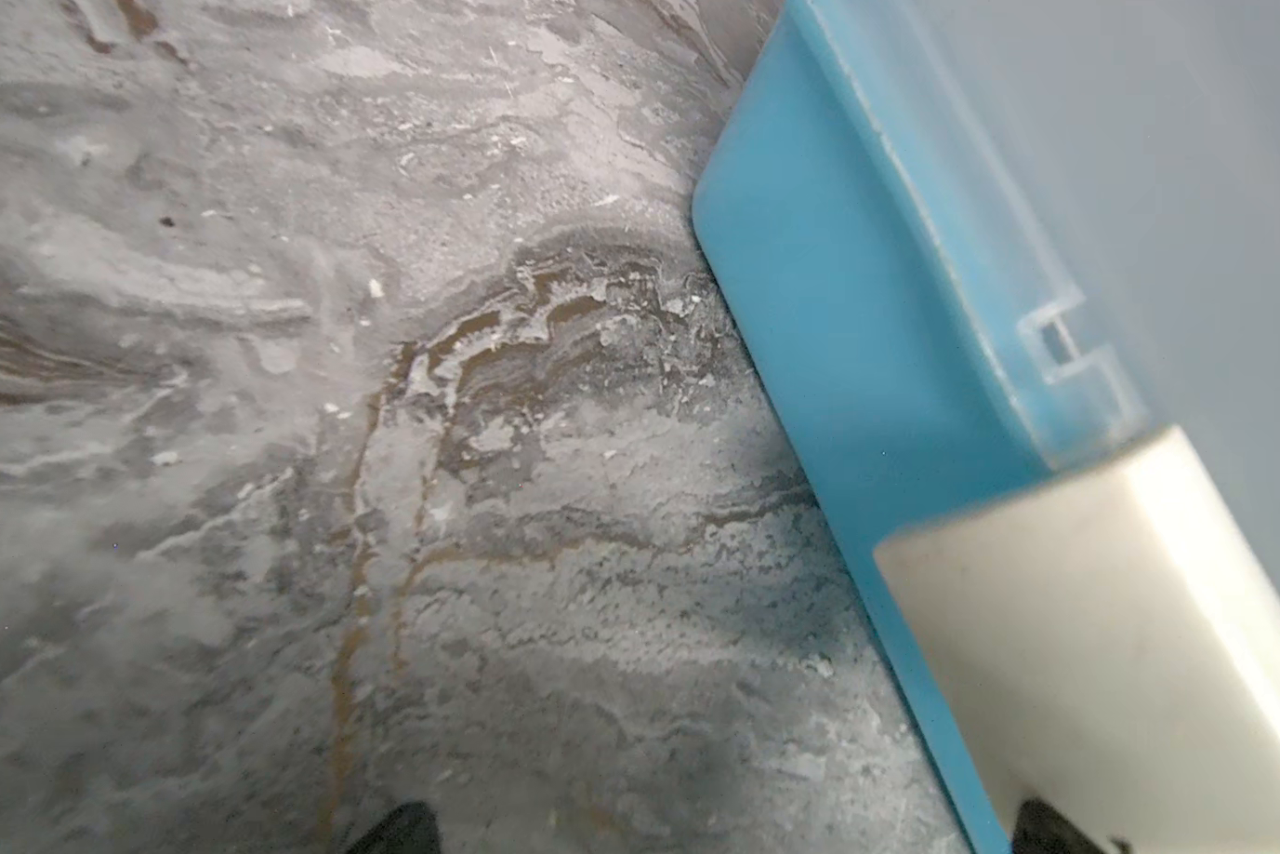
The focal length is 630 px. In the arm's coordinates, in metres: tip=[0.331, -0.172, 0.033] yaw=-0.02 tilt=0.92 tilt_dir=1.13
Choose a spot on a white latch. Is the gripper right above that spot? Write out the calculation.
White latch: pixel (1122, 660)
Spot straight below the gripper: (647, 744)
Gap right in the picture ≈ 0.034 m
Gap up in the picture ≈ 0.015 m
Picture right, in the arm's axes = (cos(yaw), sin(yaw)) = (cos(-0.02), sin(-0.02)) = (1.000, -0.020)
Picture up, in the arm's axes = (-sin(yaw), cos(yaw)) = (0.020, 1.000)
Move = gap right * picture right + gap up * picture up = 0.034 * (1.000, -0.020) + 0.015 * (0.020, 1.000) = (0.034, 0.014) m
New position = tip + move = (0.331, -0.172) + (0.034, 0.014) = (0.365, -0.158) m
Length of the move = sqrt(0.034^2 + 0.014^2) = 0.037 m
Lined up (within 0.02 m)? 0.037 >= 0.02, so no
